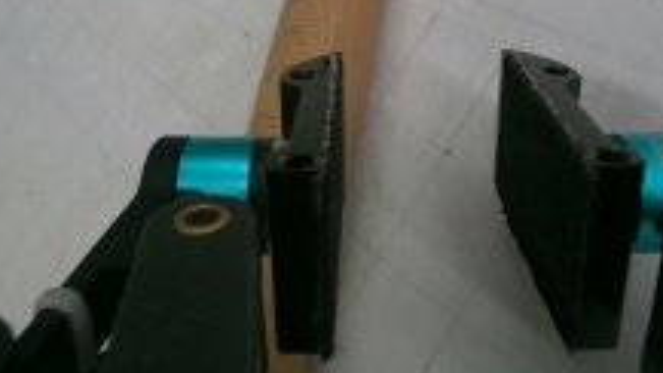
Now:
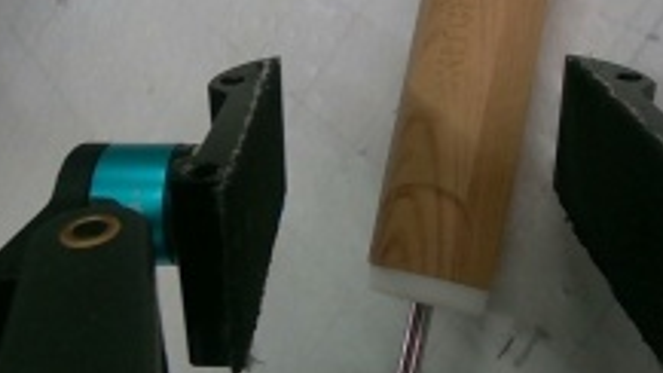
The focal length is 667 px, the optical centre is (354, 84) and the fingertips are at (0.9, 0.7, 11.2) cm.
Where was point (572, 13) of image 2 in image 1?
[386, 128]
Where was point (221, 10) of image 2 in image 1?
[97, 115]
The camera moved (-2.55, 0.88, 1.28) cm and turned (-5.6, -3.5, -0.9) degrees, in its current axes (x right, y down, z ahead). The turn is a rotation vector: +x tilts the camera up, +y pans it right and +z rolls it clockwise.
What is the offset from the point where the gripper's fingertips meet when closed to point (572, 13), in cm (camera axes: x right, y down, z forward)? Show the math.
Same point in image 1: (386, 128)
Lens distortion: small
Corrected for the turn = (386, 128) rotated by (5.6, 3.5, 0.9) degrees = (427, 64)
Disparity in x = 427 - 572 = -145 px
Pixels from centre = 427 - 354 = 73 px
Depth = (focal length · move right - pixels from centre · move ahead) / disparity = (667 · (-2.55) - 73 · 1.28) / (-145) = (-1700.85 - 93.44) / (-145) = -1794.29 / (-145) = 12.4 cm
Right of the camera = (x - centre x) · depth / focal length = (572 - 354) · 12.4 / 667 = 4.1 cm
Down from the camera = (y - centre y) · depth / focal length = (13 - 84) · 12.4 / 667 = -1.3 cm
Offset = (right, down, depth) - fingertips = (4.1, -1.3, 12.4) - (0.9, 0.7, 11.2) = (3.2, -2.0, 1.2) cm
Would the fingertips close on that exact spot? no
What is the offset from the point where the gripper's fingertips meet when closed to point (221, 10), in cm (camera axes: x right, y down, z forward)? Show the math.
Same point in image 1: (97, 115)
Lens distortion: small
Corrected for the turn = (97, 115) rotated by (5.6, 3.5, 0.9) degrees = (143, 46)
Disparity in x = 143 - 221 = -78 px
Pixels from centre = 143 - 354 = -211 px
Depth = (focal length · move right - pixels from centre · move ahead) / disparity = (667 · (-2.55) - (-211) · 1.28) / (-78) = (-1700.85 - (-270.08)) / (-78) = -1430.77 / (-78) = 18.3 cm
Right of the camera = (x - centre x) · depth / focal length = (221 - 354) · 18.3 / 667 = -3.6 cm
Down from the camera = (y - centre y) · depth / focal length = (10 - 84) · 18.3 / 667 = -2.0 cm
Offset = (right, down, depth) - fingertips = (-3.6, -2.0, 18.3) - (0.9, 0.7, 11.2) = (-4.5, -2.7, 7.1) cm
Would the fingertips close on that exact spot? no
